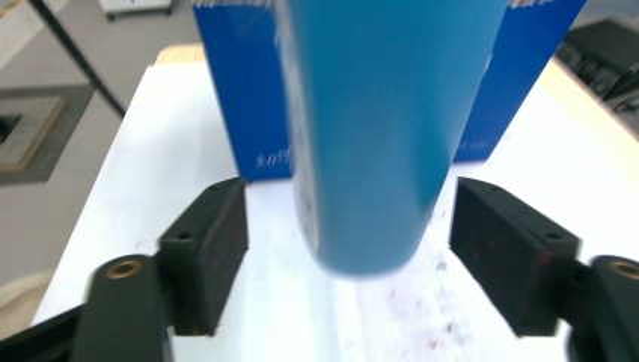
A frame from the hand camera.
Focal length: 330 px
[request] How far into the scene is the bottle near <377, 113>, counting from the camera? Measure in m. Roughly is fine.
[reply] about 0.08 m
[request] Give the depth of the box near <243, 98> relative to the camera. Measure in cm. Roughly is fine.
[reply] about 24 cm
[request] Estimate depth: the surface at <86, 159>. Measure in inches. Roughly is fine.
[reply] about 22 in
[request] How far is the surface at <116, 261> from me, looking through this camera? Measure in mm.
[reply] about 67 mm
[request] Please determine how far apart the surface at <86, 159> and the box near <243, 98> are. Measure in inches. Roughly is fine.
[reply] about 19 in
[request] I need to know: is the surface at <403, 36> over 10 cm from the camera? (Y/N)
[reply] N
